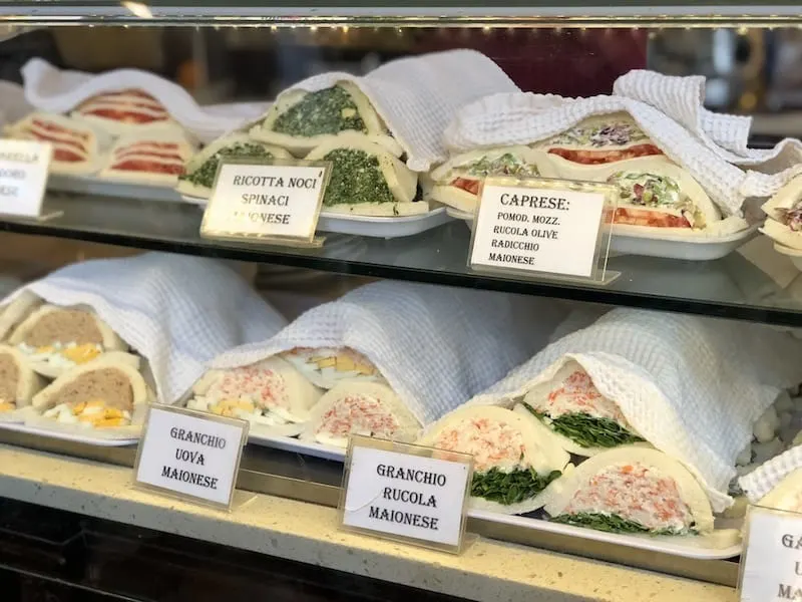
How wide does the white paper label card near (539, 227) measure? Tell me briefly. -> 3.7 inches wide.
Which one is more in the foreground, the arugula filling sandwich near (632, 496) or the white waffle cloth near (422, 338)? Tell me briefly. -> the arugula filling sandwich
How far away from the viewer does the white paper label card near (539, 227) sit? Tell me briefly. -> The white paper label card near (539, 227) sits about 41.1 inches away.
